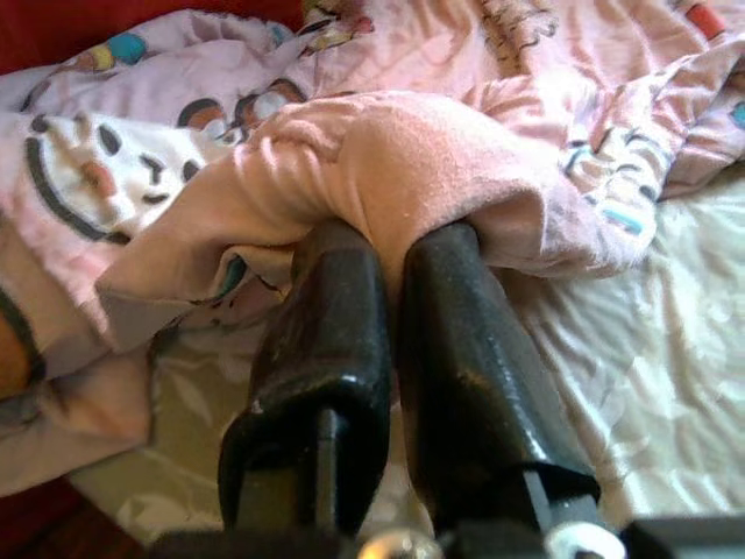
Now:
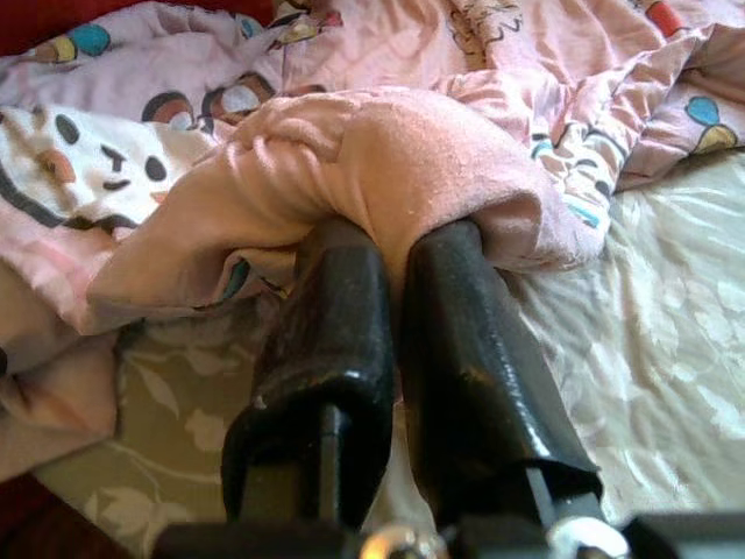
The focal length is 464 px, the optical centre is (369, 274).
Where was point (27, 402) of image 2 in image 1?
[65, 407]
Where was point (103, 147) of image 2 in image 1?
[143, 156]
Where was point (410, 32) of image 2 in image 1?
[442, 37]
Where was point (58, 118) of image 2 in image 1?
[101, 128]
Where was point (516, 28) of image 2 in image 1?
[551, 33]
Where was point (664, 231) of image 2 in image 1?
[707, 242]
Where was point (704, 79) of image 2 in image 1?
out of view
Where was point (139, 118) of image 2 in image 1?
[174, 124]
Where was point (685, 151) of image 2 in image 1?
[730, 159]
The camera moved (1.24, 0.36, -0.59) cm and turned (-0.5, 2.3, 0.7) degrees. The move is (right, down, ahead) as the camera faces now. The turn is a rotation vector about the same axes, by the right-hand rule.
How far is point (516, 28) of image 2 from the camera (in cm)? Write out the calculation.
In image 1: (551, 33)
Lens distortion: small
Without the rotation = (551, 33) rotated by (0.5, -2.3, -0.7) degrees = (528, 29)
Shift in x = 528 - 516 = 12 px
Pixels from centre = 528 - 369 = 159 px
Depth = (focal length * move right - pixels from centre * move ahead) / shift = (464 * 1.24 - 159 * (-0.59)) / 12 = (575.36 - (-93.81)) / 12 = 669.17 / 12 = 55.8 cm
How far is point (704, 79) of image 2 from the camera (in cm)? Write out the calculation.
In image 1: out of view, so can't triangulate
Depth ~ 51.4 cm
